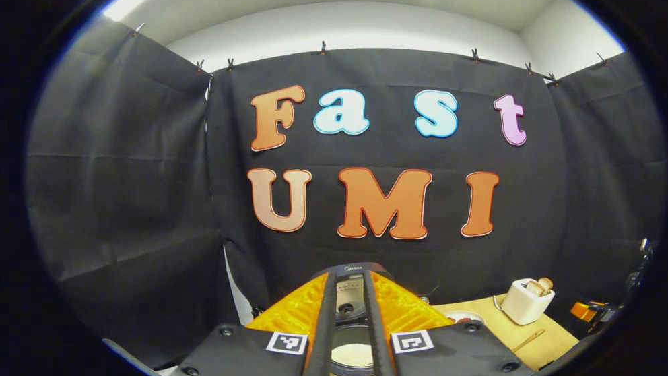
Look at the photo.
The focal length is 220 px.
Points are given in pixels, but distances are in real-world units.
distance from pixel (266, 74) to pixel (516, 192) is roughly 136.7 cm
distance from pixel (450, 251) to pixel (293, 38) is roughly 141.7 cm
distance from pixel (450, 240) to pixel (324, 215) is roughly 54.9 cm
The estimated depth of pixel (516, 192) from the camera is 71.1 cm.
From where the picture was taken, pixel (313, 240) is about 91.4 cm away.
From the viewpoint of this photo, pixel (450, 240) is 78.4 cm away.
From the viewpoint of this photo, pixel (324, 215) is 88.7 cm away.
